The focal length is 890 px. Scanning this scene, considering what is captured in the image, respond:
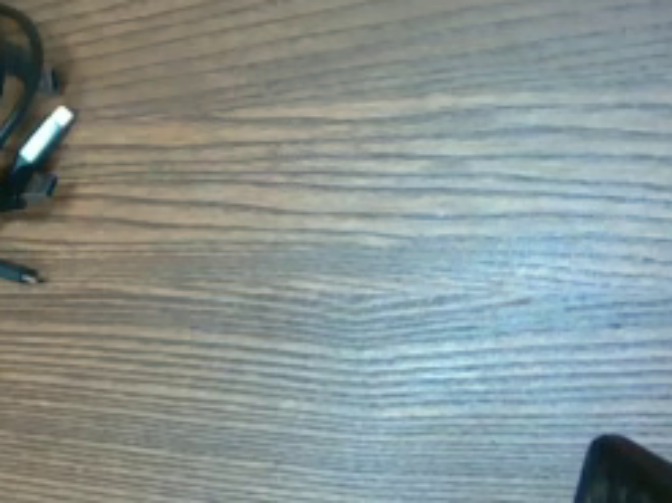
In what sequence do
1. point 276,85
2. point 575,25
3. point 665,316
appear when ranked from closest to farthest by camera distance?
point 665,316 → point 575,25 → point 276,85

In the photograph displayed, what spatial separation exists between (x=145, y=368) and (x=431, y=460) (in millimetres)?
111

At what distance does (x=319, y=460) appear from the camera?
1.058 ft

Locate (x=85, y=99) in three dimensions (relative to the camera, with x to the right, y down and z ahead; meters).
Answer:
(-0.109, -0.066, 0.368)

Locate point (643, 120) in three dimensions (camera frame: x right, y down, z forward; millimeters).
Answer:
(101, -45, 315)

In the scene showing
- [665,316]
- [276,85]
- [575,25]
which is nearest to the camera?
[665,316]

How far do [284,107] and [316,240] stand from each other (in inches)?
2.16

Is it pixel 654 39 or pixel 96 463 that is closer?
pixel 654 39

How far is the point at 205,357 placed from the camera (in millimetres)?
338

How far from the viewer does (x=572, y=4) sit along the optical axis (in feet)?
1.070

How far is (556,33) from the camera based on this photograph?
12.84 inches

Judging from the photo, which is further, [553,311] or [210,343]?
[210,343]

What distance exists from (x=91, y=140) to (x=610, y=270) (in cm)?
20.7

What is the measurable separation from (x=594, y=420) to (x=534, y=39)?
13.2 centimetres

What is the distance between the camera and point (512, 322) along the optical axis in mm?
315

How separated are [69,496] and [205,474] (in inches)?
2.27

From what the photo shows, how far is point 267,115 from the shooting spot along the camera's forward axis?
34.7 cm

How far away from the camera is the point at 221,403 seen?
33.4cm

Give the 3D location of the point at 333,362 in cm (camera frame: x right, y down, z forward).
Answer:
(-0.3, 3.9, 32.7)

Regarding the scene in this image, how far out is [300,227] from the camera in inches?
13.27

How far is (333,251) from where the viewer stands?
1.092ft

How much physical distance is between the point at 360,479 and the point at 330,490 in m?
0.011

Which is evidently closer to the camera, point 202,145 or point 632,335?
point 632,335
